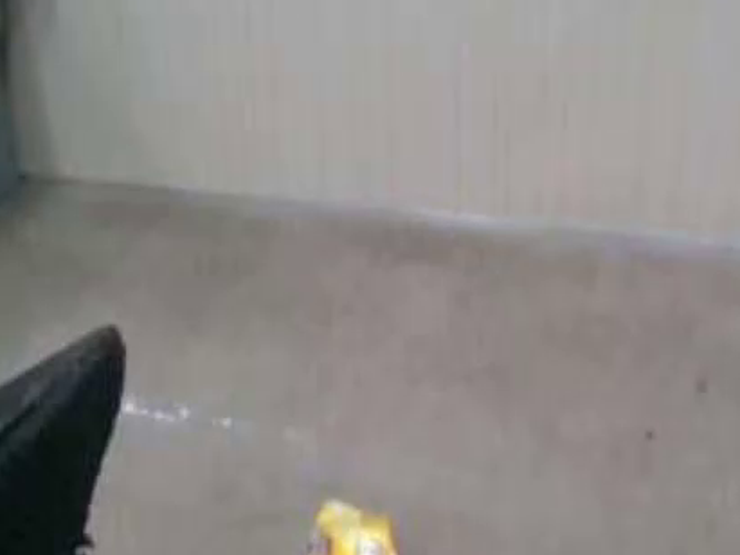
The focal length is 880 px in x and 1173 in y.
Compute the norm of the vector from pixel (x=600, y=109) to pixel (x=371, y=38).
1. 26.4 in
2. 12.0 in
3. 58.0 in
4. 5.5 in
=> 2.
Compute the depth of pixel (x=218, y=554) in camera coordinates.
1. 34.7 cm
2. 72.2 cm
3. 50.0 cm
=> 2.
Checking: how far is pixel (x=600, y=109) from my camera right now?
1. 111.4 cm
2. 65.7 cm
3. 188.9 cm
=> 1.
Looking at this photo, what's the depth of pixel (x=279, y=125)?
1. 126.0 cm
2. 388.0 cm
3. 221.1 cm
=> 1.
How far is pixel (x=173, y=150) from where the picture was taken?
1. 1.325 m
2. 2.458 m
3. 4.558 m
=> 1.
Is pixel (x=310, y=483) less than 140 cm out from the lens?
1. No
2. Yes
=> 2.
